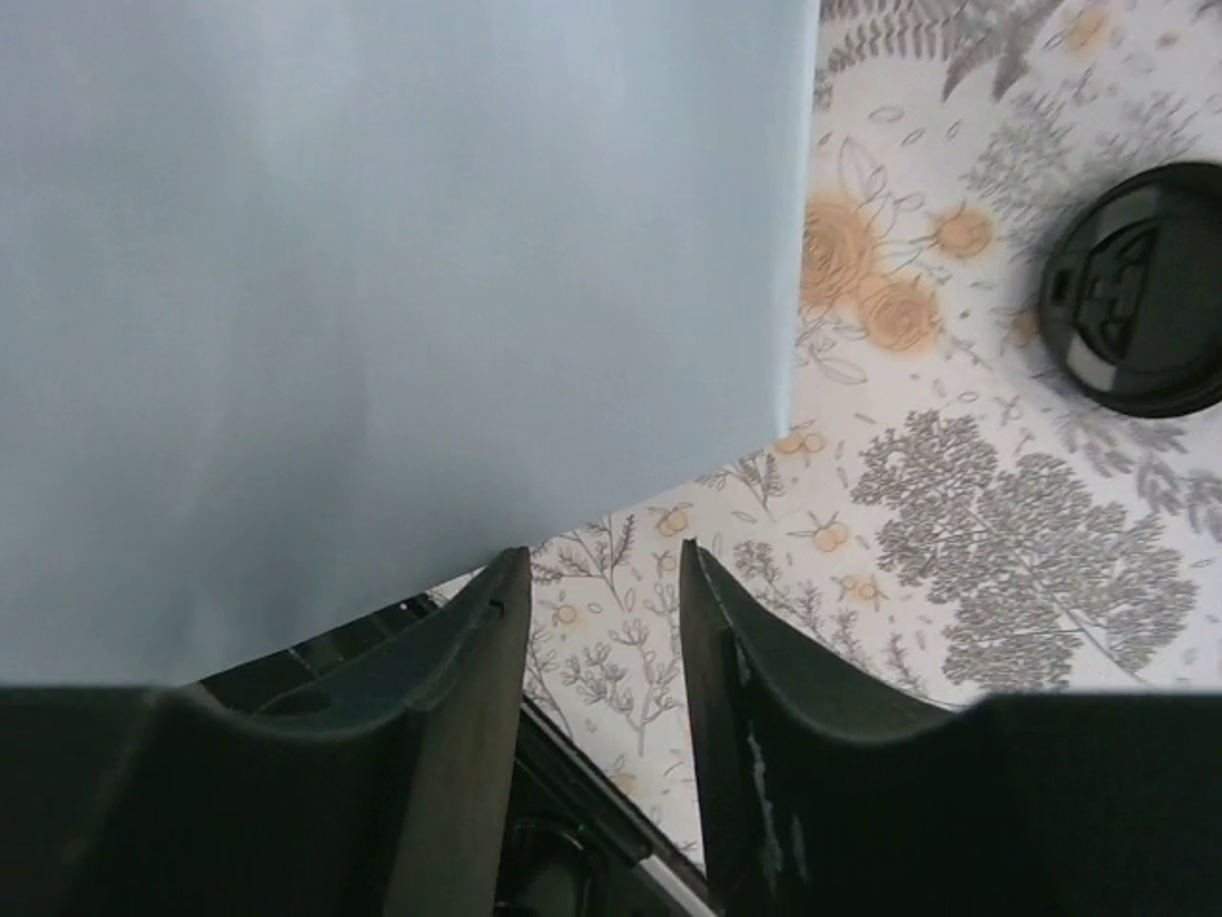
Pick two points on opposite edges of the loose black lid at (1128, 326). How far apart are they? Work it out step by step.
Physical size ≈ 8.7 cm
Opposite edges: (1128, 180), (1128, 415)
Apparent size = 415 - 180 = 235 px
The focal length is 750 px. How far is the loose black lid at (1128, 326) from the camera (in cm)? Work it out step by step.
Depth = focal length * physical size / apparent size = 750 * 8.7 / 235 = 27.8 cm
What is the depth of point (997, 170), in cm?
28.9
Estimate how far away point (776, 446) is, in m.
0.324
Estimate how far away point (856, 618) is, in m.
0.336
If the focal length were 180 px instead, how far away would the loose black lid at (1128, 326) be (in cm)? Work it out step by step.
Depth = focal length * physical size / apparent size = 180 * 8.7 / 235 = 6.7 cm
